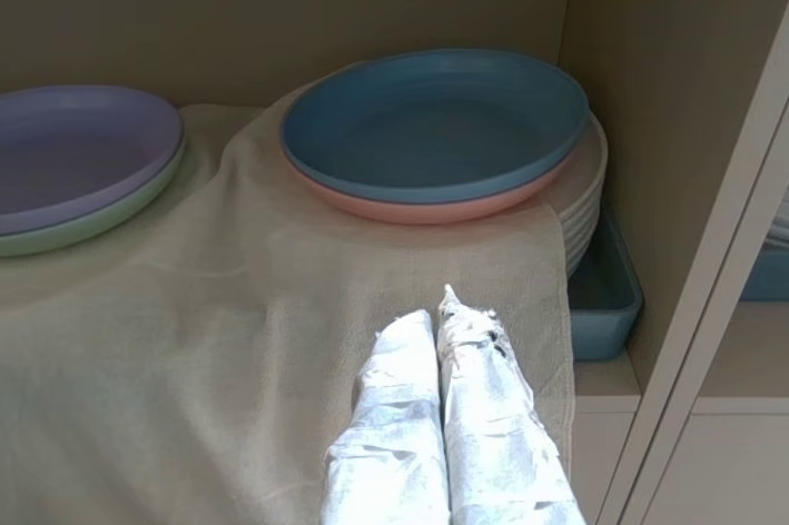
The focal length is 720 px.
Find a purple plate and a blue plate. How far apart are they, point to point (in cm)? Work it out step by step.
Purple plate: pixel (15, 162), depth ≈ 48.9 cm
Blue plate: pixel (435, 127), depth ≈ 49.7 cm
Gap across the image ≈ 29.1 cm
Depth gap = 49.7 − 48.9 = 0.8 cm
Total distance = √(gap across the image² + depth gap²) = √(29.1² + 0.8²) = 29.1 cm
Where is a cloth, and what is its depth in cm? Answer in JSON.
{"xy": [40, 424], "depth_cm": 41.8}
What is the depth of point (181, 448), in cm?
41.9
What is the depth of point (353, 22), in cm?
60.8
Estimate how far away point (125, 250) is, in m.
0.414
